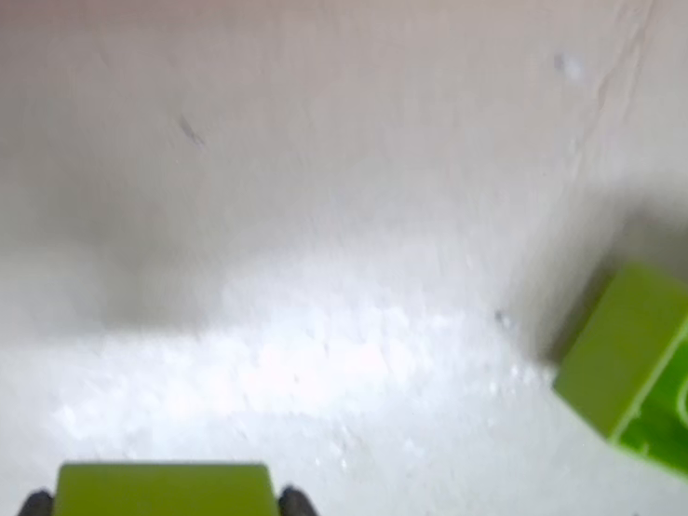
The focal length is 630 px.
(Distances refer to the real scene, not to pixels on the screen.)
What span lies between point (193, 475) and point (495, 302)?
0.09m

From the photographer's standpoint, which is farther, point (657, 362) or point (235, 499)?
point (657, 362)

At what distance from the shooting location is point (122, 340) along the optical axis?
5.33 inches

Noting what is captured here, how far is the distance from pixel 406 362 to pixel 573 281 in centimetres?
4.0

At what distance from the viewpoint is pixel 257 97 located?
127 millimetres

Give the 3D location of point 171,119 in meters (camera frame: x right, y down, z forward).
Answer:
(-0.035, -0.026, 0.123)

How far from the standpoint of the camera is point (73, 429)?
139 mm

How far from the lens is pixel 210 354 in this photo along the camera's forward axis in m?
0.14

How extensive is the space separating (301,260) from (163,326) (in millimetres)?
33

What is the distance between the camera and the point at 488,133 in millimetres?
143

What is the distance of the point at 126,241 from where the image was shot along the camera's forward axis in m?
0.13

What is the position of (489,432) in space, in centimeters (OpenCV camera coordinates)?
(3.0, 3.6, 16.7)

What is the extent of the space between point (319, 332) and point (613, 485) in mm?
81

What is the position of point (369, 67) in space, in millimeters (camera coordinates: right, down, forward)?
(4, -37, 131)

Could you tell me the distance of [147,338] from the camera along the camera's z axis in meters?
0.14

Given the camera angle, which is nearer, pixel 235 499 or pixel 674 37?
pixel 235 499

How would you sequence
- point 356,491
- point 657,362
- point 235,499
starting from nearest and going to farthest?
1. point 235,499
2. point 657,362
3. point 356,491

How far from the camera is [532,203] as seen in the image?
0.495 feet

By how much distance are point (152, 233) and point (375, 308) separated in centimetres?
5.2

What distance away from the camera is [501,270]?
0.15 meters

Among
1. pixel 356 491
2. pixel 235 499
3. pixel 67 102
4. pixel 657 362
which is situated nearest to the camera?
pixel 235 499

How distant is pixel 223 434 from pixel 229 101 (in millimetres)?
72

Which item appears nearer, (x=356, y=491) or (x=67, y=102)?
(x=67, y=102)
